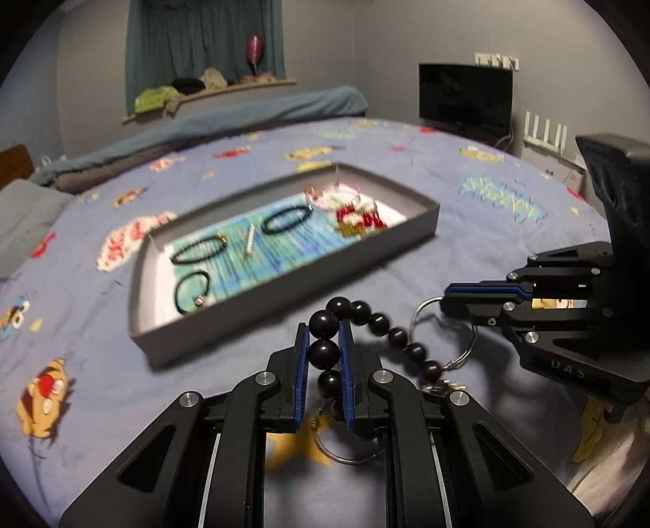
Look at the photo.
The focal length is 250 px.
Which is further off, the spot at (369, 480) or the spot at (347, 262)?
The farther one is the spot at (347, 262).
depth from camera for the spot at (165, 255)
Measure in centimeters. Roughly is fine.
Approximately 26 cm.
Is the spot at (301, 167) nearer to the point the photo was taken from than the spot at (406, 265)? Return a boolean.
false
I want the one farther from the camera, the spot at (314, 364) or the spot at (287, 60).
The farther one is the spot at (287, 60).
How far does the spot at (406, 265) sit from the spot at (314, 364)? Measure in centimeters. Roughly is fine.
About 13 cm, straight-line.
how far away is the spot at (165, 255) from the spot at (301, 167)
Measure in centimeters. Roughly is fine.
Looks like 31 cm.
Find the real distance, not the image one, between the spot at (347, 262) and the spot at (287, 60). Measure in centimeters. Roughly is fine.
They're about 247 cm apart.
